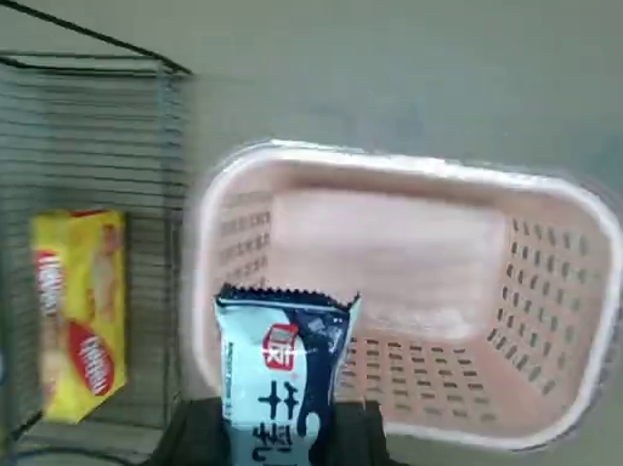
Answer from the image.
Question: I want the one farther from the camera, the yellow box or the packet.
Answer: the yellow box

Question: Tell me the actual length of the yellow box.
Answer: around 204 millimetres

